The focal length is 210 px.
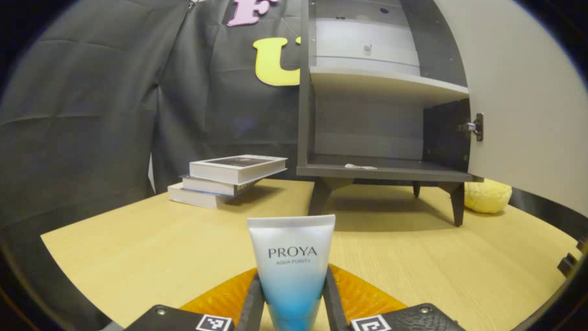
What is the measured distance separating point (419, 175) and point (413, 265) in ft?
0.623

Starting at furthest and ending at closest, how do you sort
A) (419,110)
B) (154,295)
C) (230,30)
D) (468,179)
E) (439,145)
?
(230,30), (419,110), (439,145), (468,179), (154,295)

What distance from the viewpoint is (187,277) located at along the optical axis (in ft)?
0.746

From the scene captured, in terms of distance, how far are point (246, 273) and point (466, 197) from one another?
61.7 centimetres

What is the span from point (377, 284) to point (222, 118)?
98.8 centimetres

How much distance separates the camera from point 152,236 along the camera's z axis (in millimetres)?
324

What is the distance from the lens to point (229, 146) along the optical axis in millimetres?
978

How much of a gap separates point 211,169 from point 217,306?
0.452 metres

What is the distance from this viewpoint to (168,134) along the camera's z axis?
38.67 inches

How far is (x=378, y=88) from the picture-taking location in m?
0.420

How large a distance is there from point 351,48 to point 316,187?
58.6 cm

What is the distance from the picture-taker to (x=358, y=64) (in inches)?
24.38

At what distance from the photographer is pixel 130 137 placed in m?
0.809

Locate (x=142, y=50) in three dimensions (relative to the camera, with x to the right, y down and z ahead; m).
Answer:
(-0.874, -0.764, 0.764)

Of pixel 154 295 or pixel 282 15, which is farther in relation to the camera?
pixel 282 15

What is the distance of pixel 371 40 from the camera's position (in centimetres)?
59.7

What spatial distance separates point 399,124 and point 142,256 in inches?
30.90

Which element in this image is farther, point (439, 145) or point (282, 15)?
point (282, 15)

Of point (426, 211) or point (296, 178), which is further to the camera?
point (296, 178)

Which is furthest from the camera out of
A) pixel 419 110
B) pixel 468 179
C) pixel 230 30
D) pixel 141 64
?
pixel 230 30

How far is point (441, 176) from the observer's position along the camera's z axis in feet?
1.110

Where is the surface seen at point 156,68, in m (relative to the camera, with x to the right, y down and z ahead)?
(-0.819, -0.664, 0.903)

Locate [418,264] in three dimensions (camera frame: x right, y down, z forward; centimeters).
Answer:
(20.6, 18.3, 25.8)
